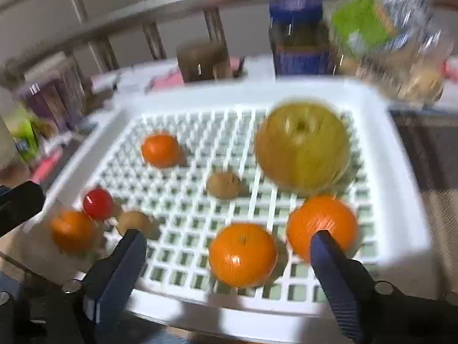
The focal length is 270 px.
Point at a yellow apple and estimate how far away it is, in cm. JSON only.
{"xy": [302, 146], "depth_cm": 15.6}
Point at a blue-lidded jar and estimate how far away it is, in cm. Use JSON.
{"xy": [297, 37], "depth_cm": 26.0}
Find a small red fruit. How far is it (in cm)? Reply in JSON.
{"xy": [98, 204], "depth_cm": 21.0}
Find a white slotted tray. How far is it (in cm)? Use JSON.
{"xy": [405, 202], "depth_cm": 14.6}
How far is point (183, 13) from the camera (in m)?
0.47
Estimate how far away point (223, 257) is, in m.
0.14
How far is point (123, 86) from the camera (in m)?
0.49
